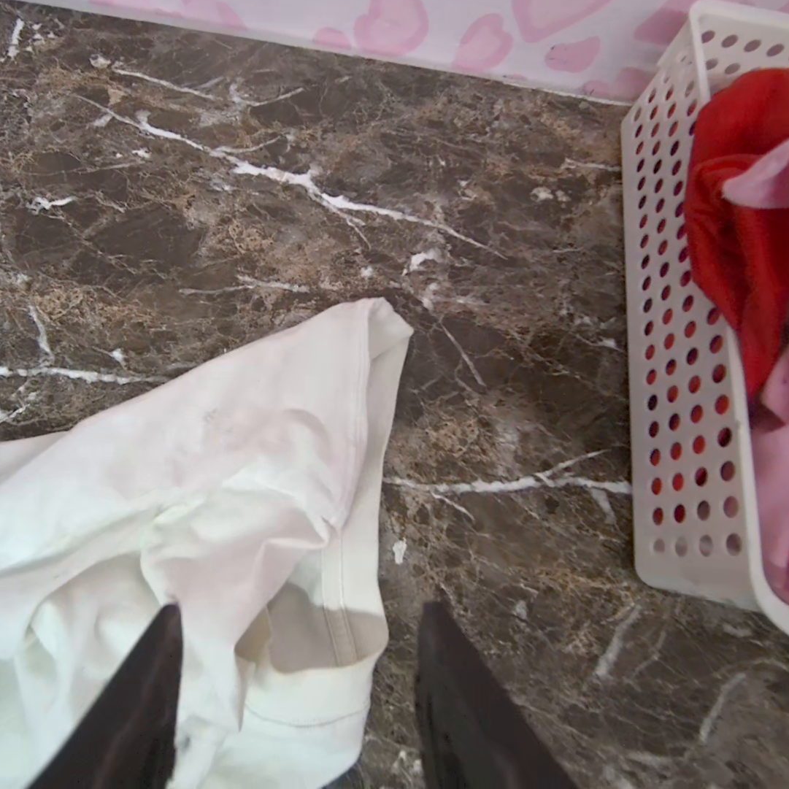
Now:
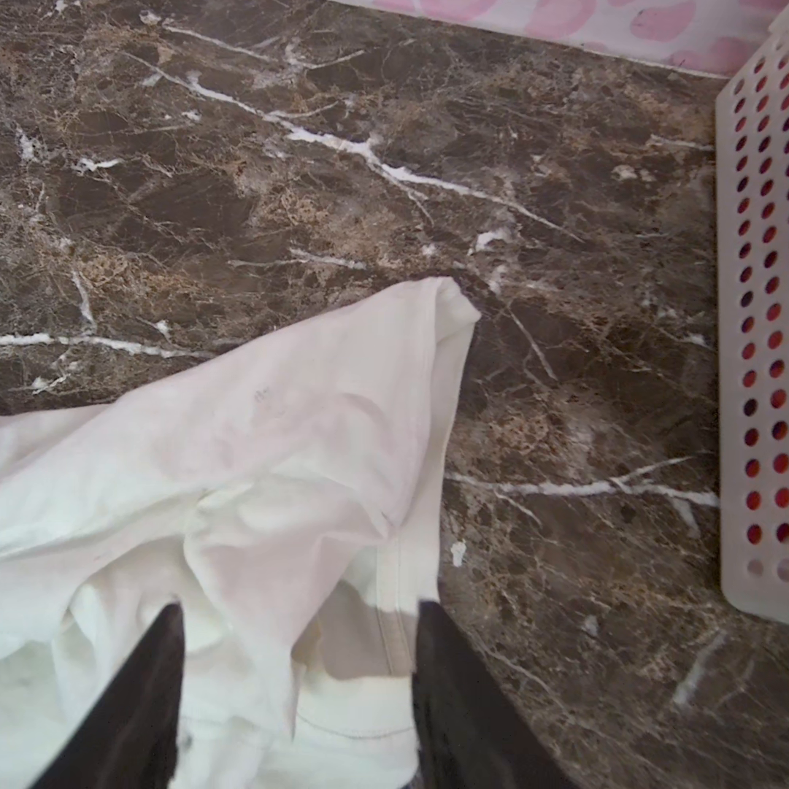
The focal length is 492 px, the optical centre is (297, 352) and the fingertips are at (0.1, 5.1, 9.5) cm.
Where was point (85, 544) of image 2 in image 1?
[44, 565]
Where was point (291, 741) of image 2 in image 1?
[239, 733]
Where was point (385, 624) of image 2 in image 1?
[332, 621]
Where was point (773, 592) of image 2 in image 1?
[673, 567]
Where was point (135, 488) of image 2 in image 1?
[91, 509]
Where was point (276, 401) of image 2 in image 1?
[225, 419]
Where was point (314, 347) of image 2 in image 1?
[259, 368]
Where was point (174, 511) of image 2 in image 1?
[130, 528]
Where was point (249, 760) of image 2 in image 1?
[203, 755]
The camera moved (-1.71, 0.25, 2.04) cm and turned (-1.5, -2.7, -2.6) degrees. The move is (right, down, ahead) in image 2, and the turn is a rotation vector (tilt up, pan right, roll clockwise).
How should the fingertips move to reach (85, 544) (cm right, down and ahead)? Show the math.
Match in image 1: (44, 565)
Lens distortion: small
With the camera's turn undone = (44, 565) rotated by (1.5, 2.7, 2.6) degrees = (66, 534)
Disparity in x = 66 − 85 = -19 px
Pixels from centre = 66 − 297 = -231 px
Depth = (focal length × move right − pixels from centre × move ahead) ÷ disparity = (492 × (-1.71) − (-231) × 2.04) ÷ (-19) = (-841.32 − (-471.24)) ÷ (-19) = -370.08 ÷ (-19) = 19.5 cm
Right of the camera ≈ -8.5 cm
Down from the camera ≈ 7.1 cm
From the fingertips = (right, down, depth) − fingertips = (-8.5, 7.1, 19.5) − (0.1, 5.1, 9.5) = (-8.6, 2.0, 10.0) cm
Is that point where the fingertips would close? no
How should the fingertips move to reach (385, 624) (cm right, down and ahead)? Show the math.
Match in image 1: (332, 621)
Lens distortion: small
With the camera's turn undone = (332, 621) rotated by (1.5, 2.7, 2.6) degrees = (343, 607)
Disparity in x = 343 − 385 = -42 px
Pixels from centre = 343 − 297 = 46 px
Depth = (focal length × move right − pixels from centre × move ahead) ÷ disparity = (492 × (-1.71) − 46 × 2.04) ÷ (-42) = (-841.32 − 93.84) ÷ (-42) = -935.16 ÷ (-42) = 22.3 cm
Right of the camera ≈ 4.0 cm
Down from the camera ≈ 11.5 cm
From the fingertips = (right, down, depth) − fingertips = (4.0, 11.5, 22.3) − (0.1, 5.1, 9.5) = (3.9, 6.4, 12.8) cm
Is that point where the fingertips would close? no
